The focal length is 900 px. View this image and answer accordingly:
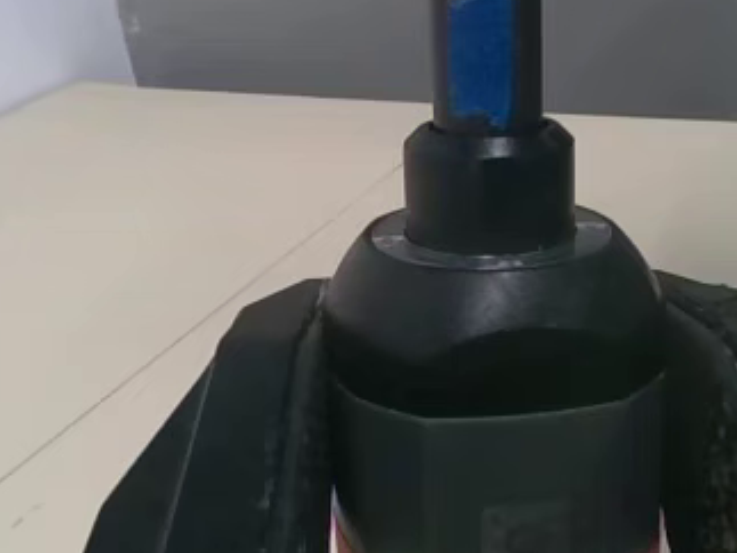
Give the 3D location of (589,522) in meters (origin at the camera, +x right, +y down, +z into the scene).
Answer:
(0.019, 0.021, 0.079)

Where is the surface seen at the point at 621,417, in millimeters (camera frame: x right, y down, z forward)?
(22, 12, 77)

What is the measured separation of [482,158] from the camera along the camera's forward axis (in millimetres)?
77

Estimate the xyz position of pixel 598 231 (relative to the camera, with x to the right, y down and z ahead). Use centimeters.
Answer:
(2.2, -0.4, 8.3)

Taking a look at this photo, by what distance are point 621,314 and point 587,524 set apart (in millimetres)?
19

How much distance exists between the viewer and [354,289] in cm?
8.2

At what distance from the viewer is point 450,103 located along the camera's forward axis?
3.09 inches

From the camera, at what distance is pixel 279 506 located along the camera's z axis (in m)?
0.07

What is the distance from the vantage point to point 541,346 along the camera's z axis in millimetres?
75

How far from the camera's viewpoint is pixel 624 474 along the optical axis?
3.12 inches

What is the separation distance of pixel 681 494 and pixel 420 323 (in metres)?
0.03

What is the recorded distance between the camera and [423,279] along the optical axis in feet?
0.26

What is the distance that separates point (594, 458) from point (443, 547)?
0.01 metres

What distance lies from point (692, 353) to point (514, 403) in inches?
0.68

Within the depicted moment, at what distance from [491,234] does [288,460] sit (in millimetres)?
26

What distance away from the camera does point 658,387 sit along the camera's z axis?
8.1 centimetres

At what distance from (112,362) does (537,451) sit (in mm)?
322

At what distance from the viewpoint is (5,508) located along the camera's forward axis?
0.30 m
